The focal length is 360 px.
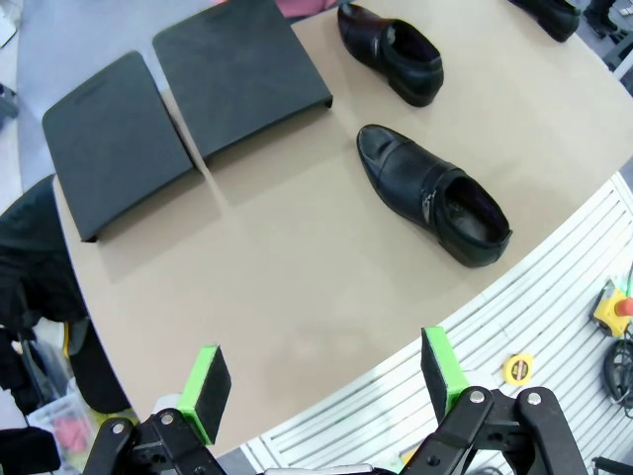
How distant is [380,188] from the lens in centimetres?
51.0

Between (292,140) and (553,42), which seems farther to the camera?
(553,42)

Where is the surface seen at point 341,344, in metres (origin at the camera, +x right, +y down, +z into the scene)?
(0.032, 0.138, 0.480)

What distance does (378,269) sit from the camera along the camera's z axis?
502 millimetres

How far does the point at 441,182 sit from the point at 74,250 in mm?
593

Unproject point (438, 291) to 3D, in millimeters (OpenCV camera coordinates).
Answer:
(172, 67, 491)

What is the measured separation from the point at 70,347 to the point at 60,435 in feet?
1.99

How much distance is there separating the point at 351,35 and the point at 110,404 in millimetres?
1166

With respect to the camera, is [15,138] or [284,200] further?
[15,138]

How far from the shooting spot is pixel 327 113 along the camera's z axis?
0.56 metres

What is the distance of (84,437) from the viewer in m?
1.10

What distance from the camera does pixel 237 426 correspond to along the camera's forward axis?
17.97 inches

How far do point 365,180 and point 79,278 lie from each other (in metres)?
0.50

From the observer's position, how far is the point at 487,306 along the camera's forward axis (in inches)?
24.39

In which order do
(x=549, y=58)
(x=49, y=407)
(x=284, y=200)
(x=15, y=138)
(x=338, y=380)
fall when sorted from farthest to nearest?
1. (x=15, y=138)
2. (x=49, y=407)
3. (x=549, y=58)
4. (x=284, y=200)
5. (x=338, y=380)

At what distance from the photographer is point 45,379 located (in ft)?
3.89

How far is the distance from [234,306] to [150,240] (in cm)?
17.4

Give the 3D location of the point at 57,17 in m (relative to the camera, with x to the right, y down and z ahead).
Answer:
(-1.980, -1.725, 1.790)

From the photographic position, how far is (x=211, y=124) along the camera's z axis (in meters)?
0.48

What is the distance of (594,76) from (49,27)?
317.7 centimetres

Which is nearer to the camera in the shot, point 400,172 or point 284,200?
point 400,172

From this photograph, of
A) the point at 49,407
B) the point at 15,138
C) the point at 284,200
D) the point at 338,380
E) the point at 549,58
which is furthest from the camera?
the point at 15,138

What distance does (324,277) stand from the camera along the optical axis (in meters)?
0.50
